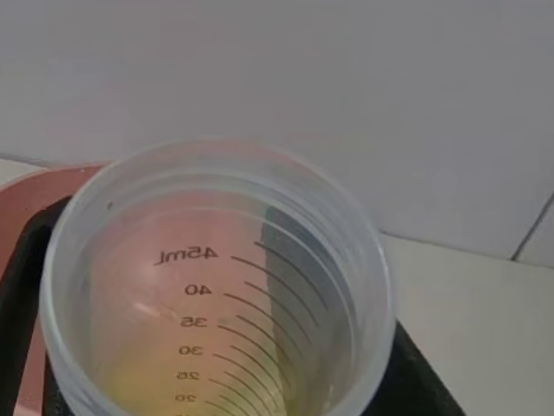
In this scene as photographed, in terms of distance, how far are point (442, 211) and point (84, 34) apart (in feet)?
0.76

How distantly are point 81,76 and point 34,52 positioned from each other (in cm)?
2.9

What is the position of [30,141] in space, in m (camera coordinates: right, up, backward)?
(-0.156, 0.042, -0.466)

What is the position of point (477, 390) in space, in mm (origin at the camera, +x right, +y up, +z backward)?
(103, -97, -428)

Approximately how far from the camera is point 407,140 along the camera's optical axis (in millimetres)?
442

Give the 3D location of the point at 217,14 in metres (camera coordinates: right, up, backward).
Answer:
(-0.032, 0.097, -0.394)

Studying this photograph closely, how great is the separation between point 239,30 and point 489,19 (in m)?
0.12

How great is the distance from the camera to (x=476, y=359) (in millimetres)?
442

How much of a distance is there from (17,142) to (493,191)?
283mm

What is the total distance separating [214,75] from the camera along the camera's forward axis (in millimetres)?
421

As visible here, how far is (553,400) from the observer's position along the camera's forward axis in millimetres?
434

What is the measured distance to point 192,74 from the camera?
1.378 ft

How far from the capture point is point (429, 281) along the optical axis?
18.75 inches

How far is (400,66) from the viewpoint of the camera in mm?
408

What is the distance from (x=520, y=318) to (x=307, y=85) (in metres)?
0.18

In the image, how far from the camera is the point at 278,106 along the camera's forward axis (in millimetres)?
432

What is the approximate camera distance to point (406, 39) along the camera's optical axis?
1.303 feet
